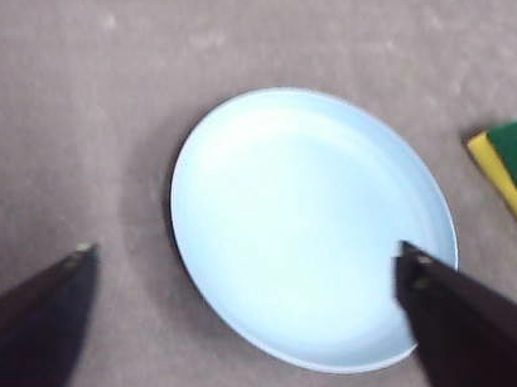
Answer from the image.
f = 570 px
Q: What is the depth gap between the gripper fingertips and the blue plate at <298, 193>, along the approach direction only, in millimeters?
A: 260 millimeters.
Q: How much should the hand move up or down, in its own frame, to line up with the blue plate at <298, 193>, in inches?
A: 4.1 inches down.
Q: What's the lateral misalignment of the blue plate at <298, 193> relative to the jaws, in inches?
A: 1.4 inches right.
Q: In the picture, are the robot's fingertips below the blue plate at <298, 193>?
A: Yes.
